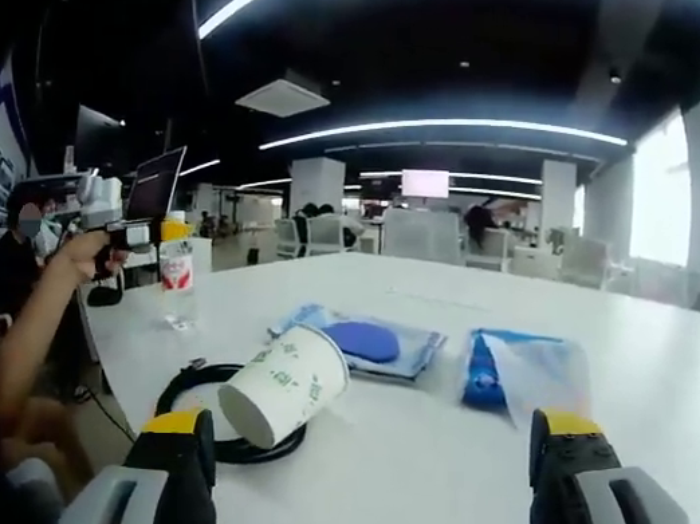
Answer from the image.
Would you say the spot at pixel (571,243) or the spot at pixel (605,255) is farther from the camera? spot at pixel (571,243)
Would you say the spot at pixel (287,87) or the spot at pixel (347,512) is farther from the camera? spot at pixel (287,87)
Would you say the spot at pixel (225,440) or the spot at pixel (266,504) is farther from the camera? spot at pixel (225,440)
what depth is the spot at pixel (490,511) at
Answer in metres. 0.109
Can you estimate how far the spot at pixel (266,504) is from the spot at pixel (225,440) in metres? 0.057
